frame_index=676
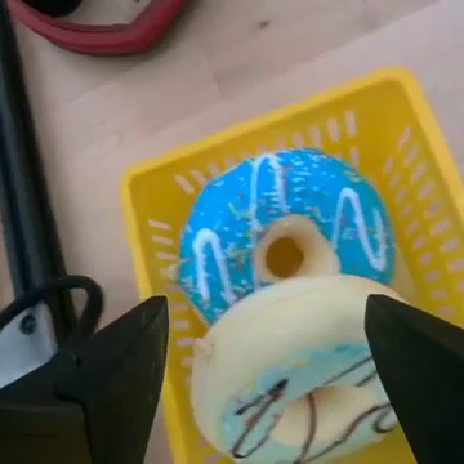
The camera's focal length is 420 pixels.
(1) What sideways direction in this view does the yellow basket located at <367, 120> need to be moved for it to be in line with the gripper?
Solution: left
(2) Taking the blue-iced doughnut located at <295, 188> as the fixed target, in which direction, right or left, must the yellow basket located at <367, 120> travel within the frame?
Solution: left
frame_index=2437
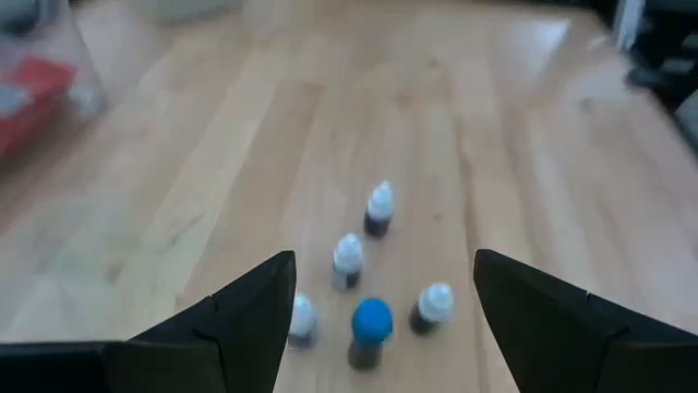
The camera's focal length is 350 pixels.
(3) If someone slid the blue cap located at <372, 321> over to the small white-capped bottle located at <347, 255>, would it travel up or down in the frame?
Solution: up
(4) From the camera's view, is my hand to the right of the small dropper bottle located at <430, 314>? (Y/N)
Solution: N
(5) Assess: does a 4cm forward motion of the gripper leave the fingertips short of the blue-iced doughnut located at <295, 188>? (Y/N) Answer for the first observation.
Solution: Y
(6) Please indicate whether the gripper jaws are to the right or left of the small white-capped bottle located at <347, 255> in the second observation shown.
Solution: right
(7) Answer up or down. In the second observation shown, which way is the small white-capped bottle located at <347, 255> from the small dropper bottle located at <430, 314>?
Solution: up
